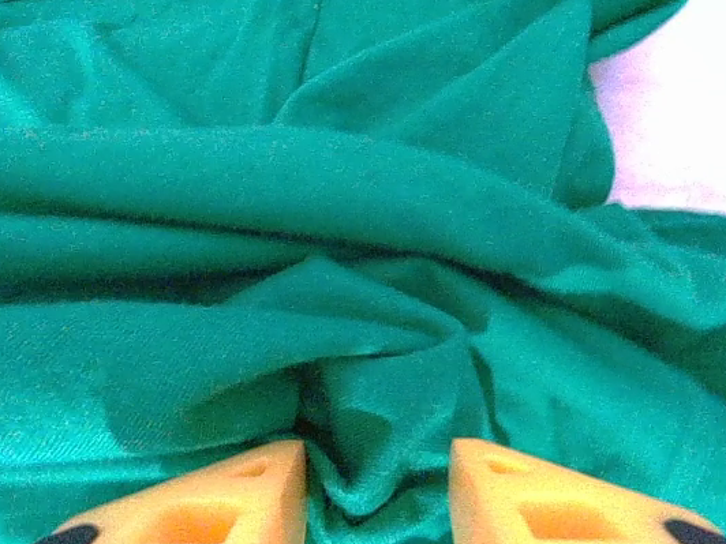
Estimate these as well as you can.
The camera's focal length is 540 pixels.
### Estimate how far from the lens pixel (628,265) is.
11 centimetres

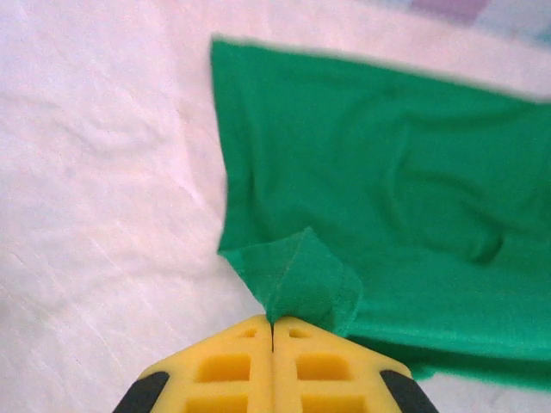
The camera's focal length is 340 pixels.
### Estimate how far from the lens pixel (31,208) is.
26 centimetres

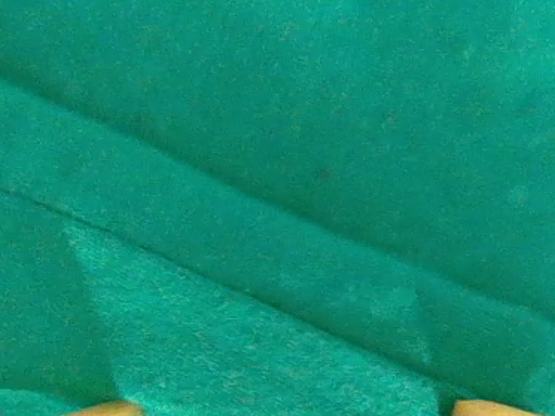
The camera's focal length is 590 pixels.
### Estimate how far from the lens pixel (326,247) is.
9 centimetres

